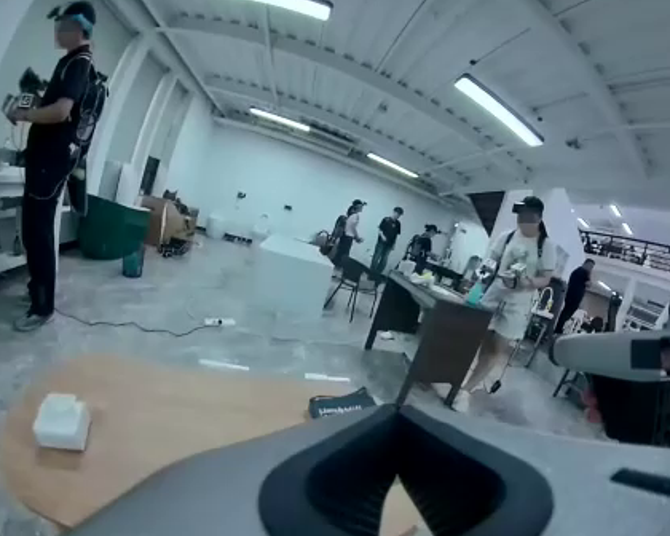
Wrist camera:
how far between the spot at (271,149) and the spot at (249,410)
Report lengths in feet. Digits only.
16.7
depth of the spot at (219,364)
Report lengths in feet. Digits only.
4.6
Distance of the spot at (212,169) relative to the spot at (219,364) (feet)? Digits only.
15.2
I'd like the distance from the camera to the spot at (260,136). Report lengths in feet. Digits only.
15.3
Estimate depth: the spot at (307,173). Report lengths in feet. Digits only.
16.1
